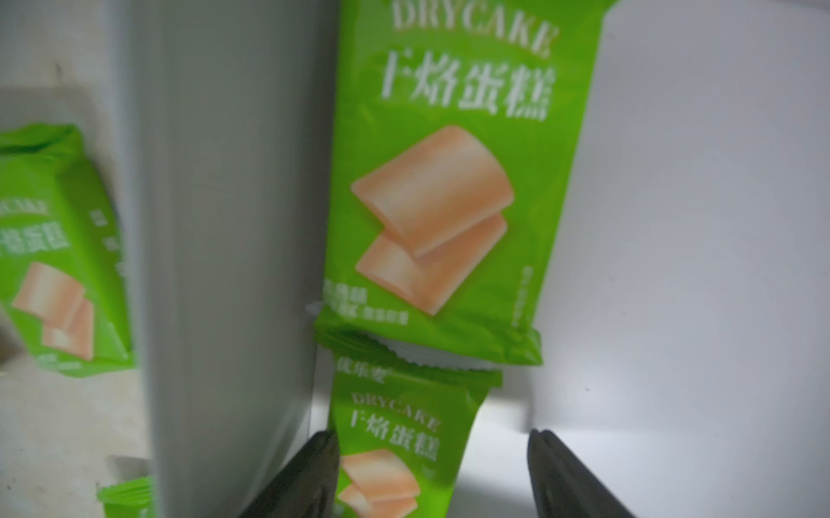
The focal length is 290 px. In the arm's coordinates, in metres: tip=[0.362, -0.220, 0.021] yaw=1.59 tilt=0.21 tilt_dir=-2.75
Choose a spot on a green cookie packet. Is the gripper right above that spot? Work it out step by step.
Green cookie packet: pixel (394, 430)
Spot straight below the gripper: (421, 433)
Gap right in the picture ≈ -0.007 m
Gap up in the picture ≈ 0.010 m
Picture right, in the arm's axes = (cos(yaw), sin(yaw)) = (cos(1.59), sin(1.59)) = (-0.019, 1.000)
Picture up, in the arm's axes = (-sin(yaw), cos(yaw)) = (-1.000, -0.019)
Move = gap right × picture right + gap up × picture up = -0.007 × (-0.019, 1.000) + 0.010 × (-1.000, -0.019) = (-0.010, -0.007) m
Target = tip + move = (0.362, -0.220) + (-0.010, -0.007) = (0.352, -0.227) m
Distance to move = √((-0.010)² + (-0.007)²) = 0.012 m
Lined up (within 0.02 m)? 0.012 < 0.02, so yes
